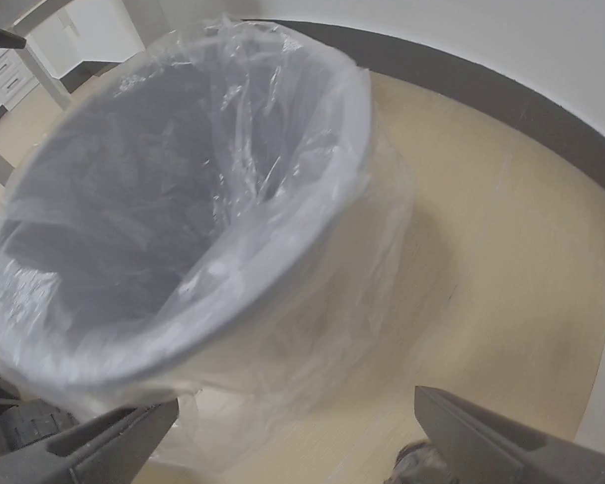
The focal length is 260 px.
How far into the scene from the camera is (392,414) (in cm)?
23.3

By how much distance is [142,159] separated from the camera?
19.2cm

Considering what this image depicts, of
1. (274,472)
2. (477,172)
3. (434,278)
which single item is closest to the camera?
(274,472)

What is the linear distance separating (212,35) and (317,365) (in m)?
0.320

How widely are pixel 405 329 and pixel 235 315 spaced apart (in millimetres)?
269

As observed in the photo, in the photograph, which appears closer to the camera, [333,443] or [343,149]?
[343,149]

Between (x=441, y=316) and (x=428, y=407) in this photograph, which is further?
(x=441, y=316)

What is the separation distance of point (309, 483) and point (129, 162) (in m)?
0.357

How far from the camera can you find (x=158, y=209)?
8.34 inches

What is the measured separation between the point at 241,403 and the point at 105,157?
27.9 centimetres

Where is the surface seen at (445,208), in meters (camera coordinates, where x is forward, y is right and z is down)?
(0.346, 0.206, -0.051)

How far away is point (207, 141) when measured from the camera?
0.200 m

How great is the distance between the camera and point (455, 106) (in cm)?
45.9

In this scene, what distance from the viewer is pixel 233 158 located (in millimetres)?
200

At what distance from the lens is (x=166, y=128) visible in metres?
0.190

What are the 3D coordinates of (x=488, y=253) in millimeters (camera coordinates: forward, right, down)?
(306, 254, 12)

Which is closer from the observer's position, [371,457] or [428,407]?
[428,407]

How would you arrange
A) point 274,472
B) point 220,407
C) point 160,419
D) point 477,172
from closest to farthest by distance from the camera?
1. point 160,419
2. point 274,472
3. point 220,407
4. point 477,172

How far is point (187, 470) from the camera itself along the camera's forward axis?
21.1cm

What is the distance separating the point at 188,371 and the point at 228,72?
0.193m

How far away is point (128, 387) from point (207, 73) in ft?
0.675

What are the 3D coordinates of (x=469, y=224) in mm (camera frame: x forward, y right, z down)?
(331, 238, -29)

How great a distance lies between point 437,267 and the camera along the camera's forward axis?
306 mm
